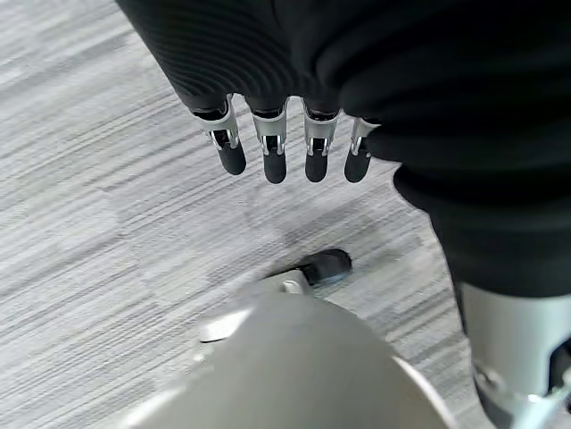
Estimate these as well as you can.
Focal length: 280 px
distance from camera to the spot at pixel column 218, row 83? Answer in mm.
Close to 87 mm.
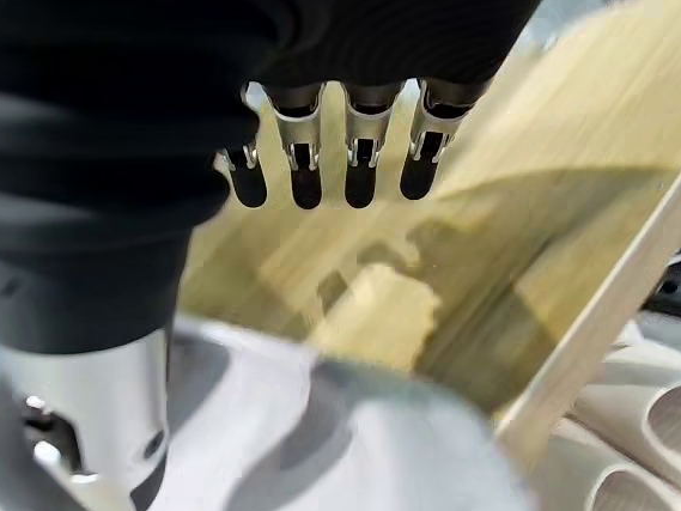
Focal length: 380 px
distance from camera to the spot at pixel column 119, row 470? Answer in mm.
Close to 70 mm.
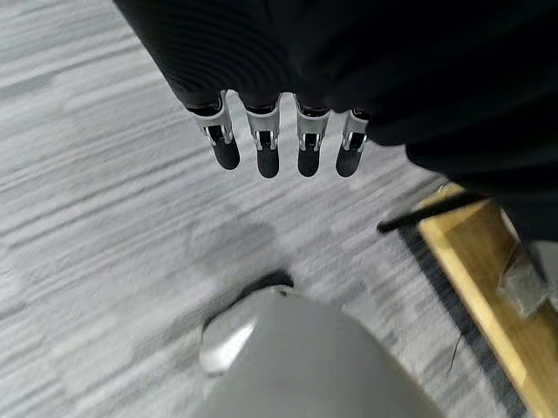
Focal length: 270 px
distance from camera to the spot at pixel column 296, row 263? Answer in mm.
Close to 533 mm.
